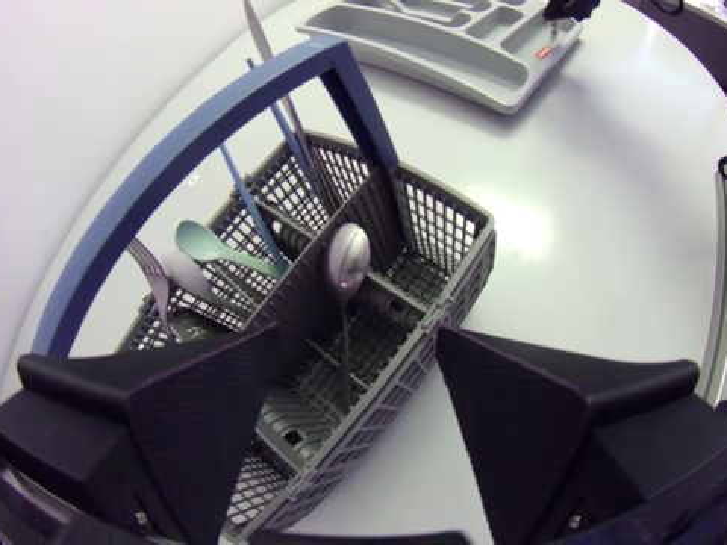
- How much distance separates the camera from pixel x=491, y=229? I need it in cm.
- 16.2 centimeters
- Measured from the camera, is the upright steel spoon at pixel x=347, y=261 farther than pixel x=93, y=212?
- No
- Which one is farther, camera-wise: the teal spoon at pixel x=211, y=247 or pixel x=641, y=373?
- The teal spoon at pixel x=211, y=247
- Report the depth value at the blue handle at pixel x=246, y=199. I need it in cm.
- 20.9 centimeters
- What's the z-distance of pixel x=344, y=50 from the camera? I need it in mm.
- 113 millimeters
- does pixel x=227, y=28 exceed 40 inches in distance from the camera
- No
